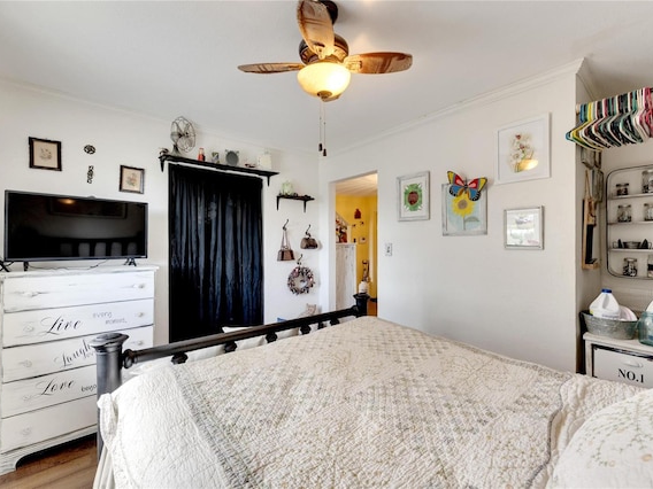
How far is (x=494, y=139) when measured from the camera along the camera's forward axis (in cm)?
221

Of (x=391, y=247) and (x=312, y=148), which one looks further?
(x=312, y=148)

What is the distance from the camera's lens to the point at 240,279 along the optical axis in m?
3.19

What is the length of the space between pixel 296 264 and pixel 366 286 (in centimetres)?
120

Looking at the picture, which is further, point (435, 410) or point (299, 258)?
point (299, 258)

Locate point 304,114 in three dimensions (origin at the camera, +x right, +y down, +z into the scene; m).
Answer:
(-0.19, -1.15, 2.60)

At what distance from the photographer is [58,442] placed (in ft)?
6.37

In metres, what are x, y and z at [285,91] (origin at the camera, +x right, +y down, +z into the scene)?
(-0.30, -1.13, 2.19)

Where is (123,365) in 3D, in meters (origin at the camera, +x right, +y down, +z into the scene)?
(-0.88, 0.53, 1.32)

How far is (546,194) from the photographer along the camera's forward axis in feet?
6.42

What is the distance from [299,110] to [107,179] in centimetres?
167

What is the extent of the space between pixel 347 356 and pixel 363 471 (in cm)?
70

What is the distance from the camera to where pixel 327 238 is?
376cm

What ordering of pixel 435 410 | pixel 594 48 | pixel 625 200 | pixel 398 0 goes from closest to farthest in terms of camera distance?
pixel 435 410, pixel 398 0, pixel 594 48, pixel 625 200

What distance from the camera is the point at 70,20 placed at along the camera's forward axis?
152cm

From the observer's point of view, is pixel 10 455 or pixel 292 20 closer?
pixel 292 20

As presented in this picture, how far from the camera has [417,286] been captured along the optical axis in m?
2.75

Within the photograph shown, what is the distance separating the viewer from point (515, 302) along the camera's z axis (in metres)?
2.12

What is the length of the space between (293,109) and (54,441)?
2857mm

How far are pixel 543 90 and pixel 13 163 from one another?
3696 millimetres

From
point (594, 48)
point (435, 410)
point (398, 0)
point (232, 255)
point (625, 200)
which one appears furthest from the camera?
point (232, 255)

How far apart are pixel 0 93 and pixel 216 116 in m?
1.38

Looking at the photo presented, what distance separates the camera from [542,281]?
6.52 feet
